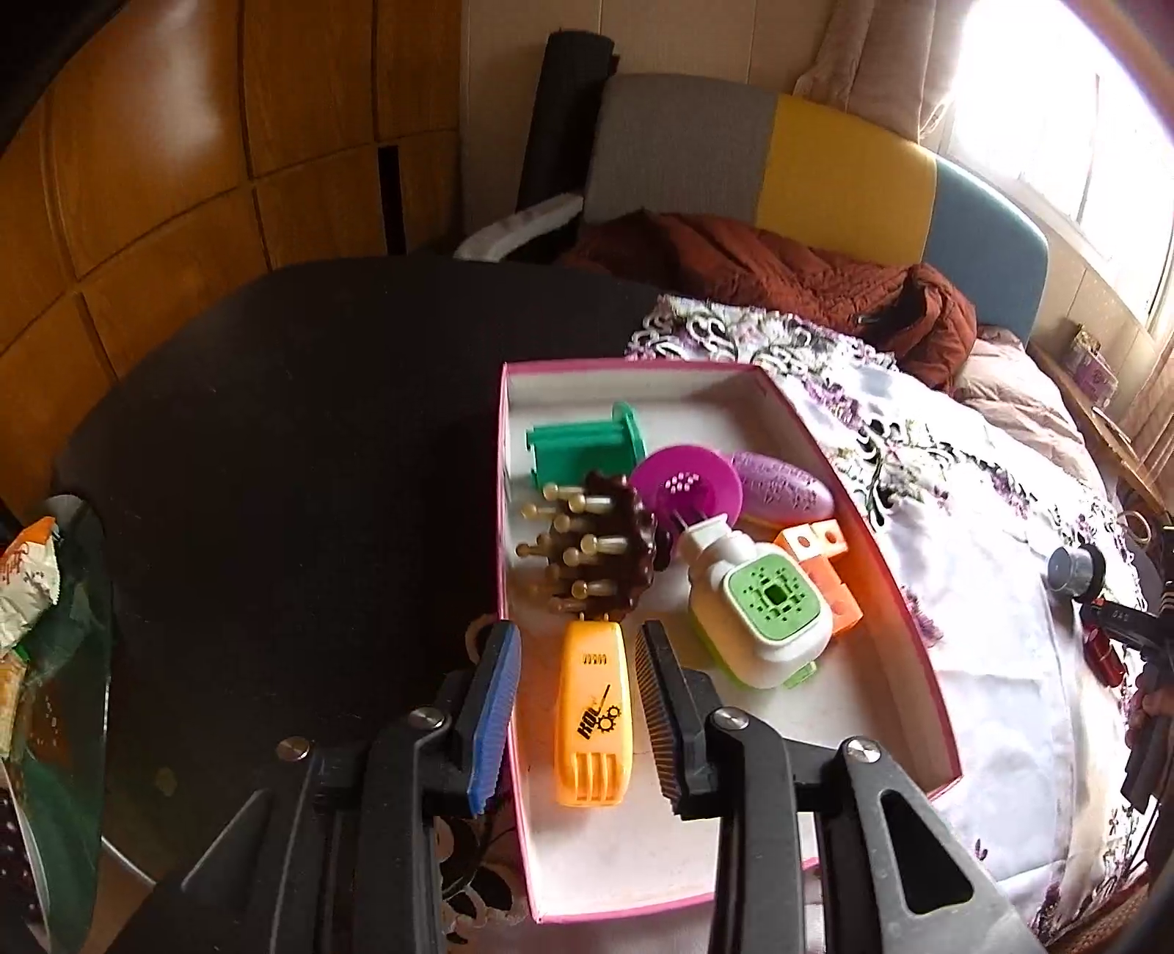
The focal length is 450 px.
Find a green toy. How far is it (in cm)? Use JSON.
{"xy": [584, 445], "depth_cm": 22.8}
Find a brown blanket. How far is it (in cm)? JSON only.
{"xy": [771, 272], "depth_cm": 60.6}
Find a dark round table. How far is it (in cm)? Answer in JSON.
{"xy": [294, 441], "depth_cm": 27.8}
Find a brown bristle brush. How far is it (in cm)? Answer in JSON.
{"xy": [610, 544], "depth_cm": 16.7}
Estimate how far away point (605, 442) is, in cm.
22.8
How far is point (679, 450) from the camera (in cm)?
20.5
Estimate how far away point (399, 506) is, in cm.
24.4
